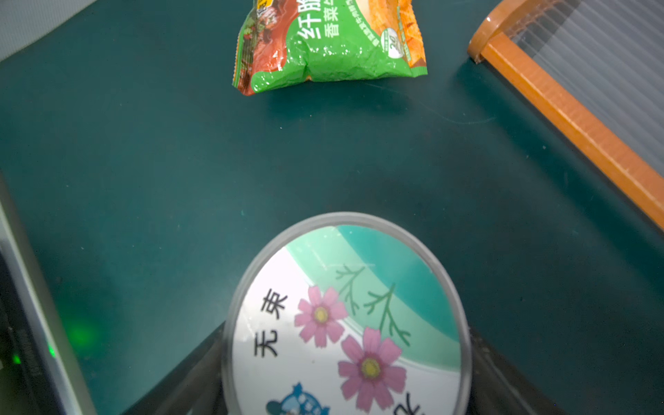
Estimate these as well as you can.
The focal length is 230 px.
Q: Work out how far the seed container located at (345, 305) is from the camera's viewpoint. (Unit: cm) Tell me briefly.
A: The seed container located at (345, 305) sits about 7.3 cm away.
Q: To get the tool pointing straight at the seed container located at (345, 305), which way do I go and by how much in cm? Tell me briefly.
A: Shift it 0.1 cm to the right and 2.8 cm up.
